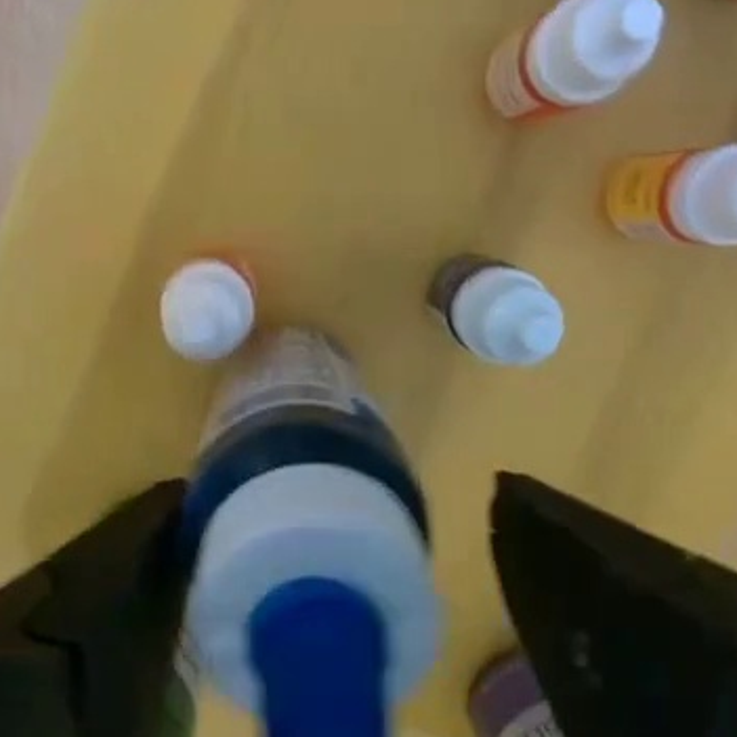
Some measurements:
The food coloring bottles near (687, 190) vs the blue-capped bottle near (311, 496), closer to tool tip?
closer: the blue-capped bottle
